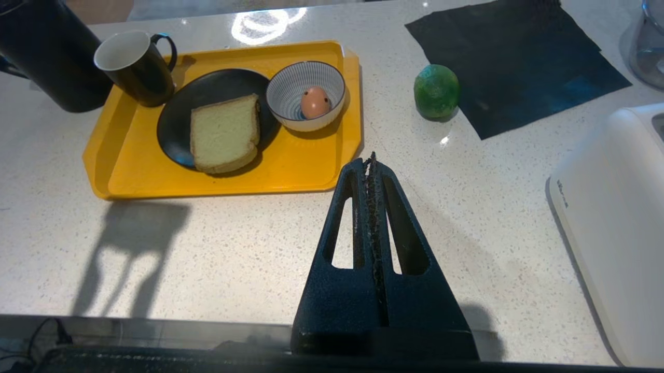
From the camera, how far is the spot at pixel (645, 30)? Approximately 45.7 cm
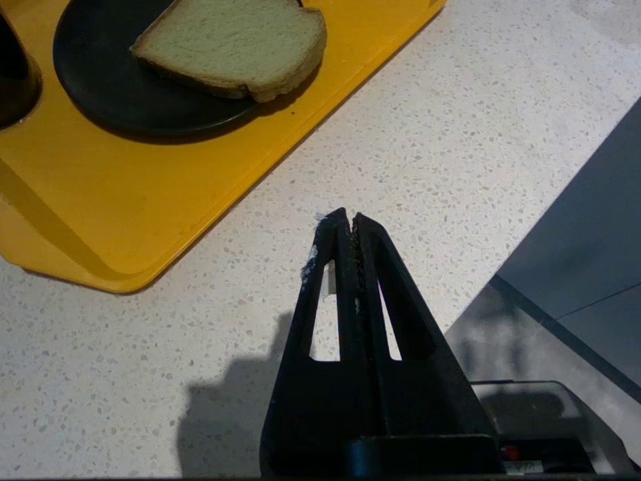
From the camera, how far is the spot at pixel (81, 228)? Approximately 31.2 cm
